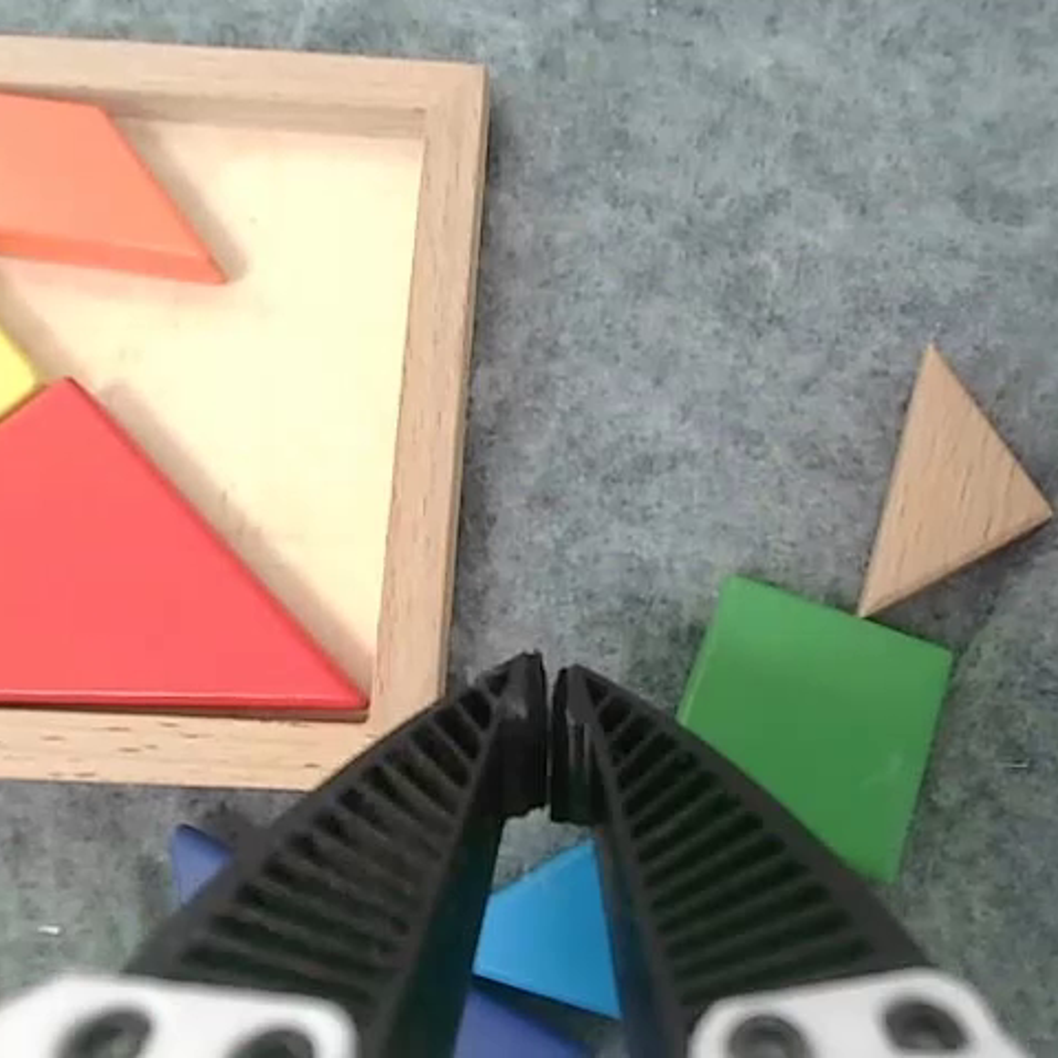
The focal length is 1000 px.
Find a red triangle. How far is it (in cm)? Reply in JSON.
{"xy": [62, 583], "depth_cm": 14.7}
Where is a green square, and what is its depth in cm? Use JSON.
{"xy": [821, 699], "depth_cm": 14.7}
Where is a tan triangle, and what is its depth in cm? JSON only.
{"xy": [959, 501], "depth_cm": 16.0}
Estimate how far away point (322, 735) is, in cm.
14.5
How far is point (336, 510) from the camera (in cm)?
16.1
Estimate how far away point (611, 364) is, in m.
0.172
